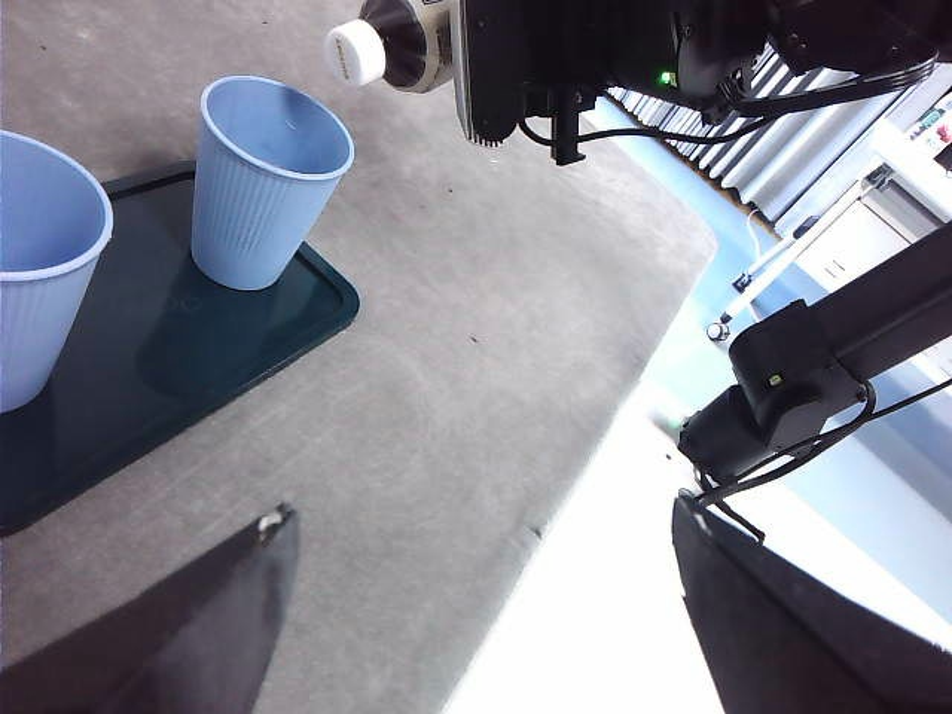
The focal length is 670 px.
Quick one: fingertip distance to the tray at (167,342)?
32.1 cm.

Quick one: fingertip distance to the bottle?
26.8 cm.

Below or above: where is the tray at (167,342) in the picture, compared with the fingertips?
Above.

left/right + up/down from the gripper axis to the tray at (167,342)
Left by 18.2 cm, then down by 5.6 cm.

